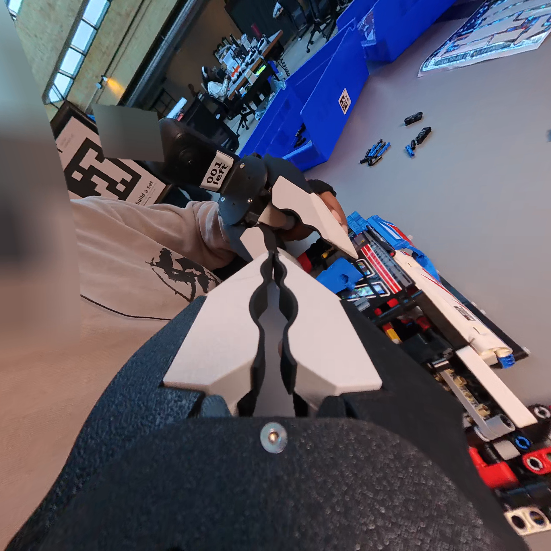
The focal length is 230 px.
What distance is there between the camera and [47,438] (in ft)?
0.606

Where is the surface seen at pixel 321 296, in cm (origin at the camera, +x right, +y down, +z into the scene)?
(1.9, 0.9, 9.6)

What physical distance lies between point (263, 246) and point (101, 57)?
7.494m

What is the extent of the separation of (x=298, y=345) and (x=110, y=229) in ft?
1.298

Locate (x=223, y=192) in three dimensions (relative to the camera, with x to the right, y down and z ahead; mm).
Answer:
(-57, -91, 254)

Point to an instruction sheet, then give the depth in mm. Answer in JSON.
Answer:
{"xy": [483, 38], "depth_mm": 317}

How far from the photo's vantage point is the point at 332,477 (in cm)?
4.4

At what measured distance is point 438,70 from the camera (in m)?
0.360

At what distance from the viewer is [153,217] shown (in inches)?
16.85

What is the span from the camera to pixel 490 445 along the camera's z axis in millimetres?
123

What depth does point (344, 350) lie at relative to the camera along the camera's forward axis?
7.4 cm

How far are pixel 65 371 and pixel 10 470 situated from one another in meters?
0.070

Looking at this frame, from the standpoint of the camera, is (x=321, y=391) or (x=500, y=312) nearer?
(x=321, y=391)

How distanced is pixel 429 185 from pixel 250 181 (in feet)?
0.669

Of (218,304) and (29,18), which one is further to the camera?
(29,18)

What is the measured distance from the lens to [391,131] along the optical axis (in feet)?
1.198

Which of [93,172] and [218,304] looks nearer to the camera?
[218,304]

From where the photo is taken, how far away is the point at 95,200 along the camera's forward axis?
373 mm
